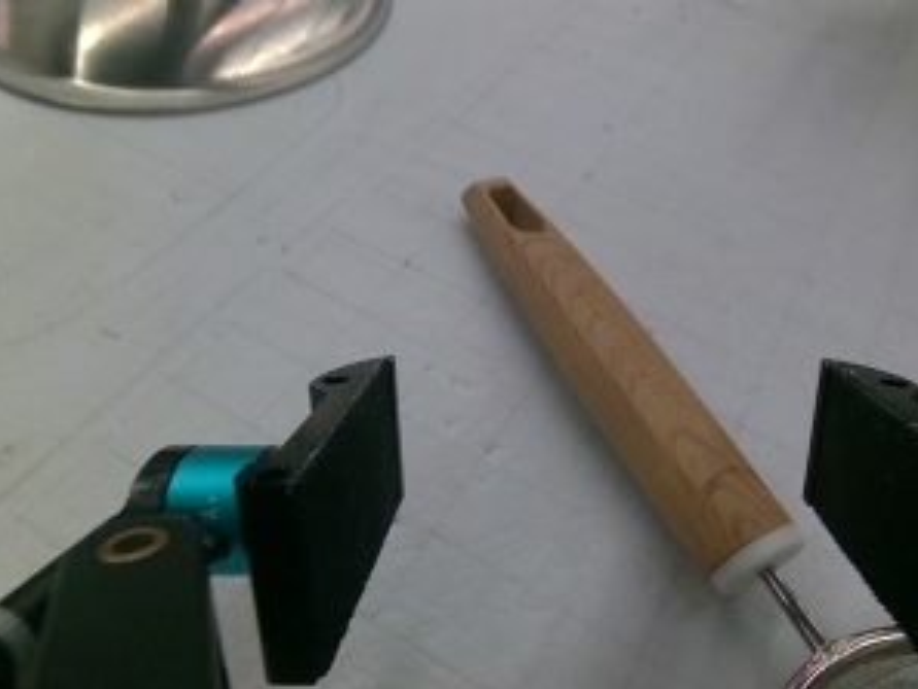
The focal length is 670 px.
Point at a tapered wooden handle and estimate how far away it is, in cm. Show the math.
Pixel: (622, 375)
Edges: (582, 406), (659, 350)
Size in the image = √((659 - 582)² + (406 - 350)²) = 95 px
True size ≈ 2.1 cm
Depth = focal length × true size / size in the image = 670 × 2.1 / 95 = 14.8 cm
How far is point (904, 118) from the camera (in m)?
0.25
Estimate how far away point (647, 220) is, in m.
0.20
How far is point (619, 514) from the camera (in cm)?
14.6
